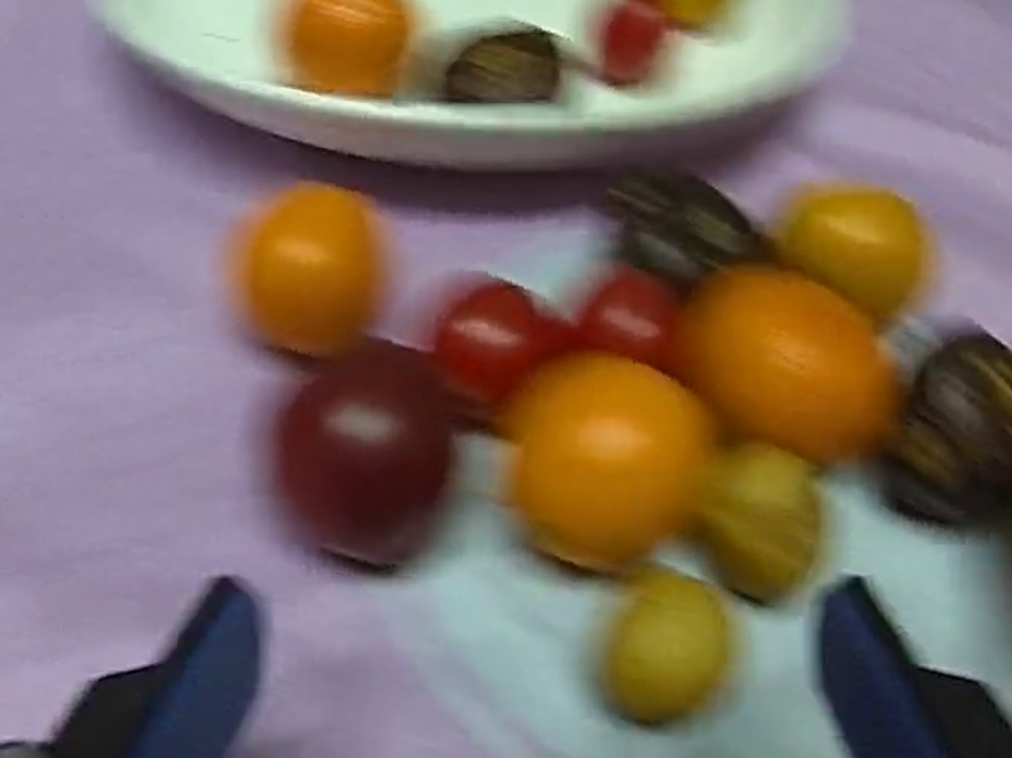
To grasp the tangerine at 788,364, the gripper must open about 4.9 cm.
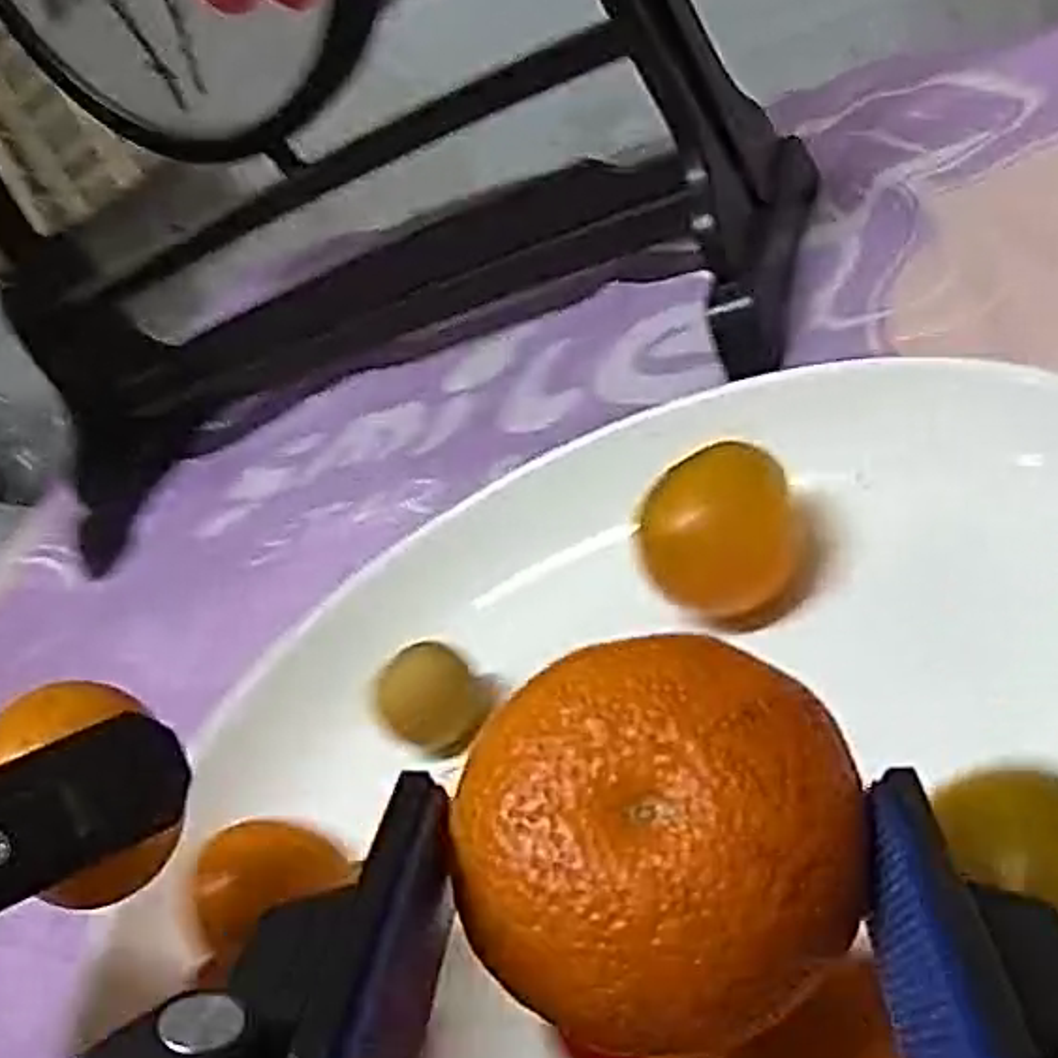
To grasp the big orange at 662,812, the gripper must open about 4.0 cm.
